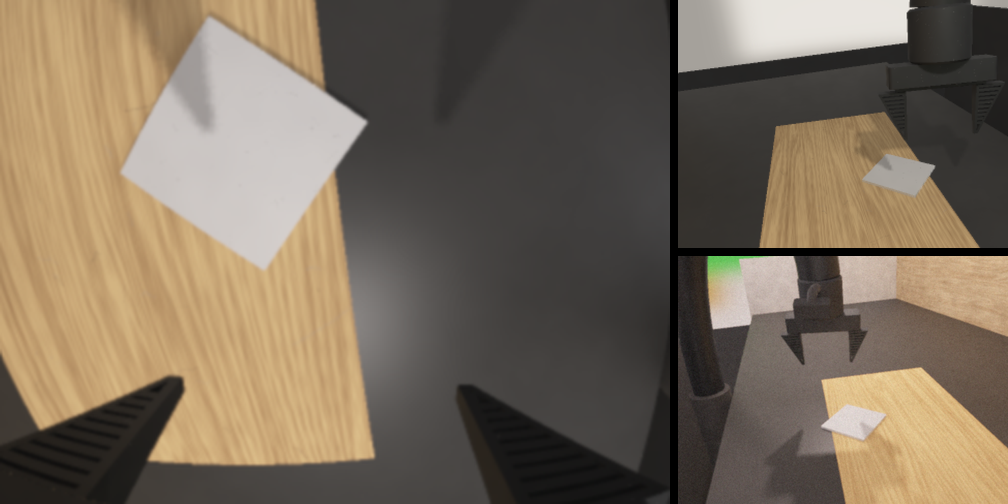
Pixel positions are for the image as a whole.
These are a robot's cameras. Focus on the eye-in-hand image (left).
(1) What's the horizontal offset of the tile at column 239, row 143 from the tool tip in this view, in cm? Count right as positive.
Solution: -4.2
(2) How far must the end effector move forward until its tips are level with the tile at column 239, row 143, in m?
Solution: 0.086
